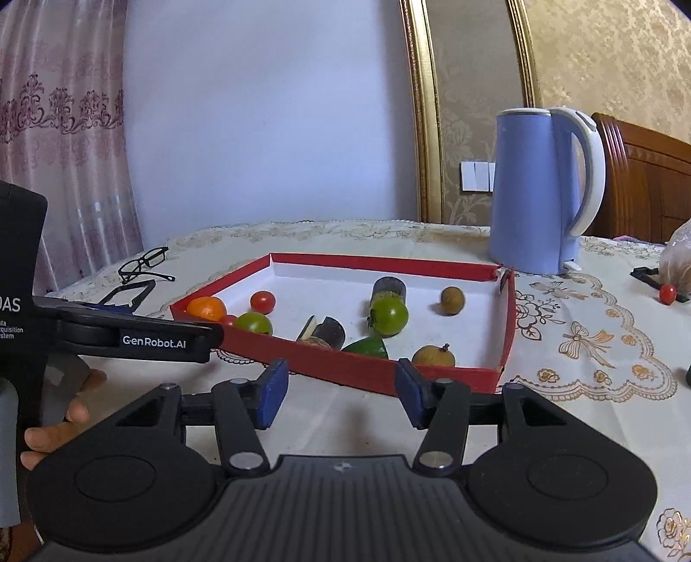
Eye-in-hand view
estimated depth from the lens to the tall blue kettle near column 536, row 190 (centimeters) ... 36.5
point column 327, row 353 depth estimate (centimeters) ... 22.0
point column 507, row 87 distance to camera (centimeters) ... 76.3
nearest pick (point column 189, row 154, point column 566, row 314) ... point column 566, row 314
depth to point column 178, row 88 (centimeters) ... 102.7
